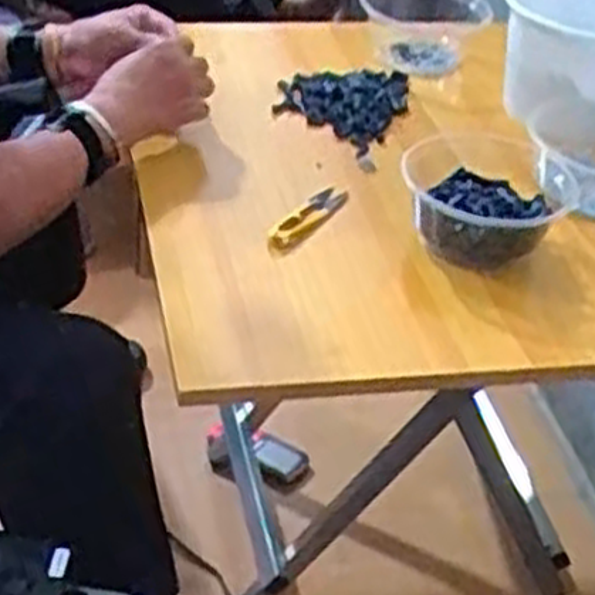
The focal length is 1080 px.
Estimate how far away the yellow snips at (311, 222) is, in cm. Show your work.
Opposite edges: (269, 248), (345, 190)
True span ≈ 8.0 cm
Span in the image = √((345 − 269)² + (248 − 190)²) = 96 px
Depth = focal length × true span ÷ span in the image = 1080 × 8.0 ÷ 96 = 90.0 cm
